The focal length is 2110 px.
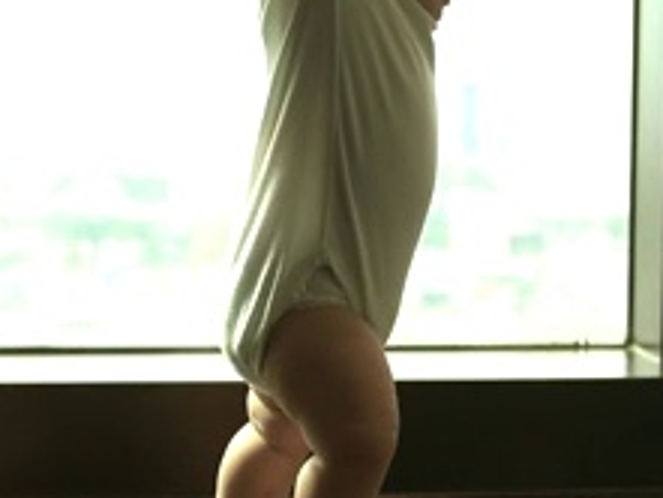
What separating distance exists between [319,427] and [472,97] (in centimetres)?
89

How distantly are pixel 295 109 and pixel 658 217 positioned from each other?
2.56 ft

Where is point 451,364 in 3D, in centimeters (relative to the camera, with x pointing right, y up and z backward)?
(14, -14, -249)

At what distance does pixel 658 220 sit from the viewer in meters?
2.51

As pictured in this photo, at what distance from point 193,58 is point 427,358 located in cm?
46

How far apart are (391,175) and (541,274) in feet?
2.58

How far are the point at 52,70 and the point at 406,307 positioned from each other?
522 millimetres

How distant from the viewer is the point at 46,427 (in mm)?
2313

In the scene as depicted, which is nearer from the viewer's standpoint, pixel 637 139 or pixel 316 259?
pixel 316 259

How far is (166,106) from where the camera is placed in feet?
8.41

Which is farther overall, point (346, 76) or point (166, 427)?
point (166, 427)

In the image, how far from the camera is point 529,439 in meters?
2.36

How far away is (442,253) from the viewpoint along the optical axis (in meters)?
2.62

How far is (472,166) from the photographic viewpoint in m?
2.61

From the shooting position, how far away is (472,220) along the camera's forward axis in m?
2.62

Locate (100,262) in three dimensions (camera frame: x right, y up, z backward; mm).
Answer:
(-281, -16, -2566)

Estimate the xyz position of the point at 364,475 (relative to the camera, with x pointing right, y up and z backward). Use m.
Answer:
(0.03, -0.19, -1.81)

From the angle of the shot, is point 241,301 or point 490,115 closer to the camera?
point 241,301

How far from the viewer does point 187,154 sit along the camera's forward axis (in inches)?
101

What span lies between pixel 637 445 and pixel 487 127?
47cm

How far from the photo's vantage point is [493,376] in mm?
2378
